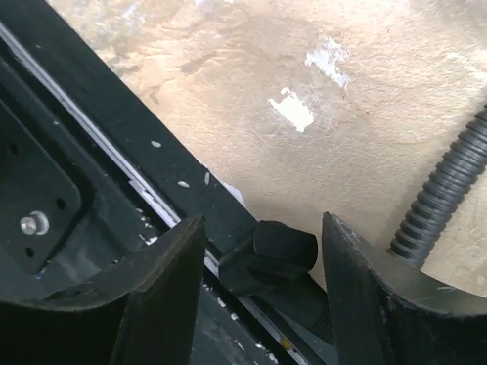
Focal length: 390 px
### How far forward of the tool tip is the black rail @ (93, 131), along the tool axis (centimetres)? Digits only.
6.5

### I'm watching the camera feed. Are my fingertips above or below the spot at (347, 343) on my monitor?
above

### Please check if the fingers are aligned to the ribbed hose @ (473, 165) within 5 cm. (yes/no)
no

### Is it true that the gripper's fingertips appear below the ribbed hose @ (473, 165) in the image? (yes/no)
yes

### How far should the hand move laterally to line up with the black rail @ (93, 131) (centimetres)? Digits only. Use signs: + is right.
-9.0

